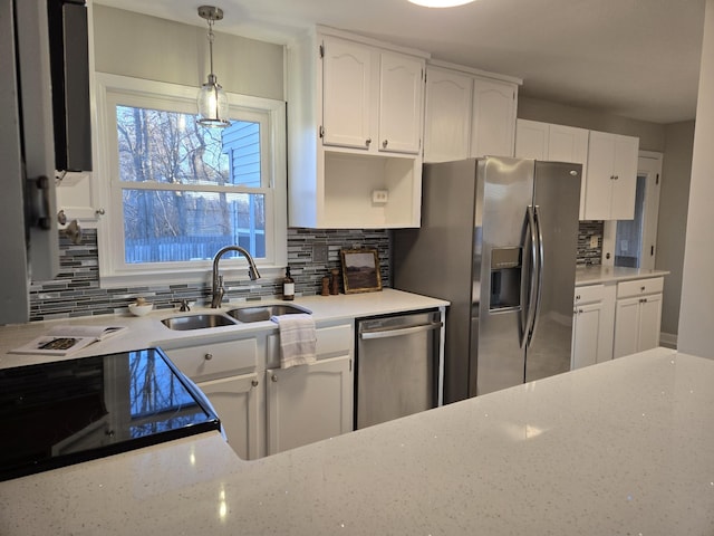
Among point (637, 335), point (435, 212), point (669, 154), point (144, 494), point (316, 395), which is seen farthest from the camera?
point (669, 154)

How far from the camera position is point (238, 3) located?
222 cm

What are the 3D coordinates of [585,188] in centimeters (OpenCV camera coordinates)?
(200, -70, 402)

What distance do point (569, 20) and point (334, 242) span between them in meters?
1.83

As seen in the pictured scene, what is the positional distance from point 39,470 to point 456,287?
7.50 ft

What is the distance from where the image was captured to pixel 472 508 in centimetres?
73

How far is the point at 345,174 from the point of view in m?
3.06

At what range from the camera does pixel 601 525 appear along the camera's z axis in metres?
0.70

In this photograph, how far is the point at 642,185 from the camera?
5160 mm

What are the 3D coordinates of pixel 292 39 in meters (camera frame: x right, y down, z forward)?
(-0.37, -1.32, 2.65)

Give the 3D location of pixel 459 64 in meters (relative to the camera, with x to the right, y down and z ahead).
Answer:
(0.69, -1.38, 3.11)

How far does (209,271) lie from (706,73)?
2673 millimetres

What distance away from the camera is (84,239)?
2303mm

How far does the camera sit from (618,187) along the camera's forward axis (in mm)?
4227

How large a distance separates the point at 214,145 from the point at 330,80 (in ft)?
2.51

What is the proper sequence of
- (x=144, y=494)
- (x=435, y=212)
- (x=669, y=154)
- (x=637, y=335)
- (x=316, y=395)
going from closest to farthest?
1. (x=144, y=494)
2. (x=316, y=395)
3. (x=435, y=212)
4. (x=637, y=335)
5. (x=669, y=154)

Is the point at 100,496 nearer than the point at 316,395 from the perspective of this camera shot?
Yes

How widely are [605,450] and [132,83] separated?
2.56 meters

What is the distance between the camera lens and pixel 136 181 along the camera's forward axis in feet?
8.02

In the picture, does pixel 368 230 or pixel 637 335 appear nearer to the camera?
pixel 368 230

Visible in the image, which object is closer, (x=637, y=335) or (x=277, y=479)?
(x=277, y=479)

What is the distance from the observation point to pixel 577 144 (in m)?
3.93

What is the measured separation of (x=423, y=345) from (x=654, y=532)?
2067 millimetres
